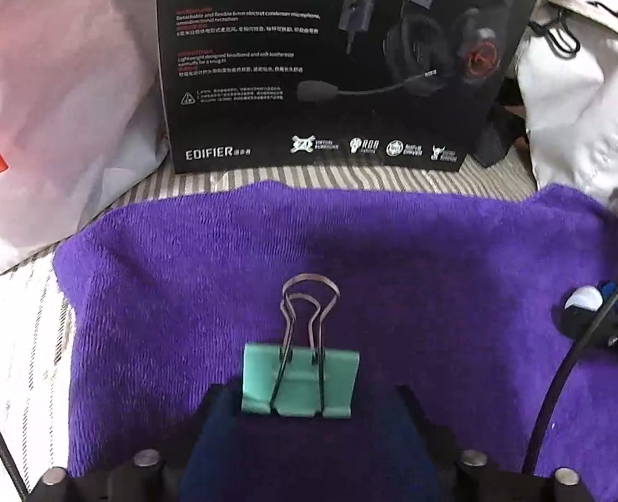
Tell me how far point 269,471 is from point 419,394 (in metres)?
0.069

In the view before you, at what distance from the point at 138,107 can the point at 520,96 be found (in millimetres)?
320

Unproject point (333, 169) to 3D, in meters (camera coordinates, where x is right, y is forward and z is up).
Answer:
(0.016, 0.219, 0.055)

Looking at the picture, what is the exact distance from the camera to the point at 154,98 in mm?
166

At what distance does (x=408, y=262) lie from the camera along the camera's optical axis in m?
0.166

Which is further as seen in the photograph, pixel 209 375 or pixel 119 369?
pixel 209 375

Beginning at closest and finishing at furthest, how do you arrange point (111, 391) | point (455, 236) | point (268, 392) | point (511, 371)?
point (111, 391) → point (268, 392) → point (511, 371) → point (455, 236)

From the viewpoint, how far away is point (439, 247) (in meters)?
0.167

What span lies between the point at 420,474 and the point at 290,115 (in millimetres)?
184

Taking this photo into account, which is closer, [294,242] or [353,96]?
[294,242]

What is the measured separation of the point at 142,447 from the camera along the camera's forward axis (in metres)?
0.089

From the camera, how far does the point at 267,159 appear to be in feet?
0.678

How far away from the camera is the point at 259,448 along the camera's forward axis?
0.106m

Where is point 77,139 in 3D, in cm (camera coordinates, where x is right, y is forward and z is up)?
(-10.7, 12.5, 5.7)

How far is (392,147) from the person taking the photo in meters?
0.217

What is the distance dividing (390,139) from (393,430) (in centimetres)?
17.7

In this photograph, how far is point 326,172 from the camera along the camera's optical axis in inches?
8.52

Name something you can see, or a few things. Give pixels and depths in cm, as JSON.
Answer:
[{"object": "green binder clip", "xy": [299, 380], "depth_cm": 11.2}, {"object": "black headset box", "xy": [343, 46], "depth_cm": 15.5}, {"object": "purple towel", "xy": [425, 276], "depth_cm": 16.4}]
